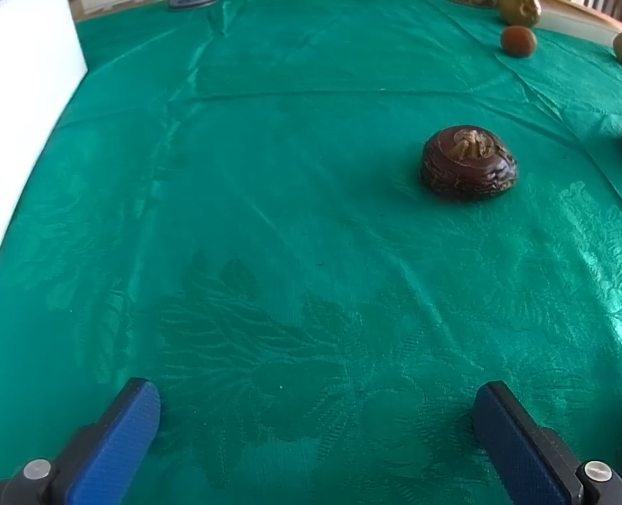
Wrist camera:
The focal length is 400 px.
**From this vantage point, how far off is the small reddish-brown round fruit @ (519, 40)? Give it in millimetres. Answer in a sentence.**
The distance between the lens and the small reddish-brown round fruit @ (519, 40) is 274 mm.

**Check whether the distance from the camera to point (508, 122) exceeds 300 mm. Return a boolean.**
false

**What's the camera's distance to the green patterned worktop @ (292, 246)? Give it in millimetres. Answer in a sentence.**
The camera sees the green patterned worktop @ (292, 246) at a depth of 151 mm.

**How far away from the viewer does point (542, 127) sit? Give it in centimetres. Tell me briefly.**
The distance from the camera to point (542, 127) is 21.3 cm.

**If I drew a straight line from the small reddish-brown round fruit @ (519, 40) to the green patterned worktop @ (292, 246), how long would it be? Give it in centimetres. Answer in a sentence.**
The real-world distance between the small reddish-brown round fruit @ (519, 40) and the green patterned worktop @ (292, 246) is approximately 28.3 cm.

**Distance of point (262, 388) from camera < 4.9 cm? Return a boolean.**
false

